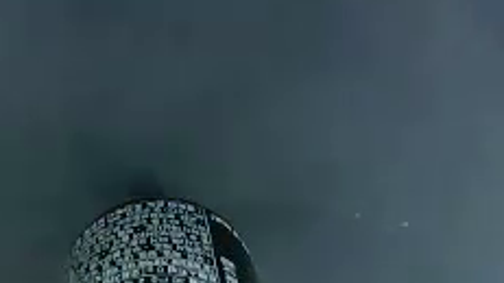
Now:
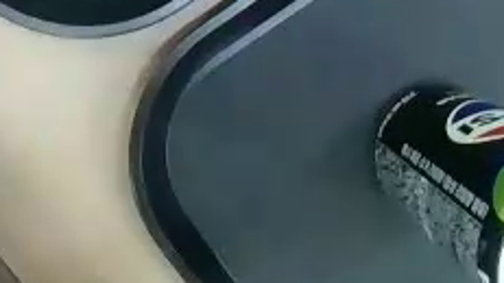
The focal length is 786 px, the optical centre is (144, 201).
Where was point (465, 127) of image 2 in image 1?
out of view
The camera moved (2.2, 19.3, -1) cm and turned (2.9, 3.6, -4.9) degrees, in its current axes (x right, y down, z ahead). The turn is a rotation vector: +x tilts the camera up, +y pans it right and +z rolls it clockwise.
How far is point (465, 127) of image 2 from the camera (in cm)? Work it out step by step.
Match in image 1: out of view, so can't triangulate
Estimated depth: about 23.6 cm
